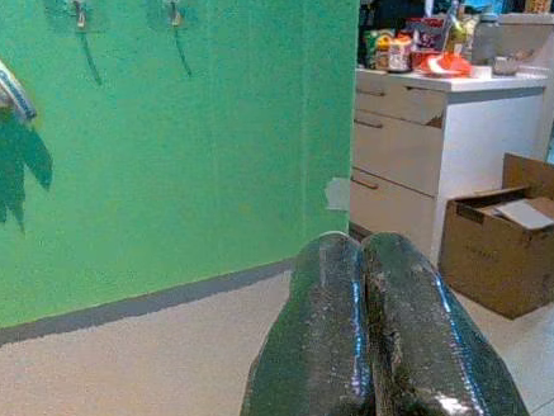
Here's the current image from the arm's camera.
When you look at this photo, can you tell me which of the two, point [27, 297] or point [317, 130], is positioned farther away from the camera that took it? Point [317, 130].
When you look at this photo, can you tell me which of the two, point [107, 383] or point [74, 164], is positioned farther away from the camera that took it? Point [107, 383].
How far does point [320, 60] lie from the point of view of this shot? Around 56.9 cm.
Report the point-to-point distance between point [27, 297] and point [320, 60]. Around 38.3 cm.
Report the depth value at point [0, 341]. Around 50.6 cm.
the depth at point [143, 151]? Around 51.0 cm.
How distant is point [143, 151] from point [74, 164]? Around 6.3 cm.
